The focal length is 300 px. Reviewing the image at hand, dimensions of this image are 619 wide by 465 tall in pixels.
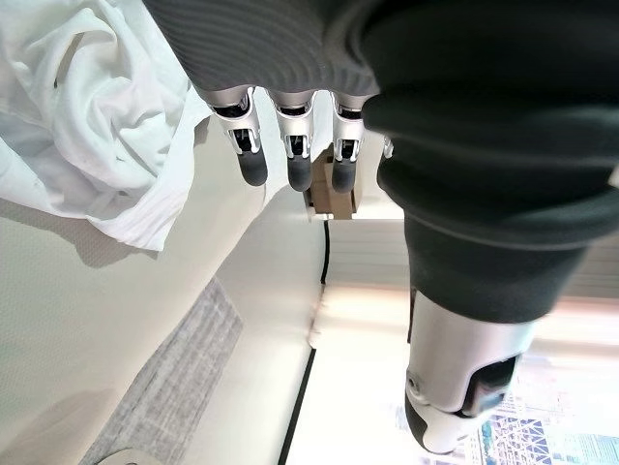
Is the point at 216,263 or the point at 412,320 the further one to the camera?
the point at 216,263

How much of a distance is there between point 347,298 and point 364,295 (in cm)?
14.2

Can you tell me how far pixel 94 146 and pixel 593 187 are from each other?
12.66 inches

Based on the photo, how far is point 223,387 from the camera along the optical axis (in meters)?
1.242

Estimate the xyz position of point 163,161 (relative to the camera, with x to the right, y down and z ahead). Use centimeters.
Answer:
(-16.1, -9.4, 31.9)

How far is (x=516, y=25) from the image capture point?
0.146ft

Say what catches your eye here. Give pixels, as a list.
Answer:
- cloth (88, 126)

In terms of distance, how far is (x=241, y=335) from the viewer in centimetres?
135.9

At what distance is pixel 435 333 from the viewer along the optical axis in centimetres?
8.8

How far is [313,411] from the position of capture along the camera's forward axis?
204.1 cm

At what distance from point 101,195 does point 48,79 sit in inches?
3.60

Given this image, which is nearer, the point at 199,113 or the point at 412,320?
the point at 412,320

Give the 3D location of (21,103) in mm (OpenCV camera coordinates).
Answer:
(-210, -105, 212)

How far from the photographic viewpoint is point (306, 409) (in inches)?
81.18

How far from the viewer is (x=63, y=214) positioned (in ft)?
0.816

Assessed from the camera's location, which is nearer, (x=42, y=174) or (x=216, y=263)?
(x=42, y=174)

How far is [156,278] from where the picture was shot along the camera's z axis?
352 mm

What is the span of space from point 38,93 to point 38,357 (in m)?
0.225
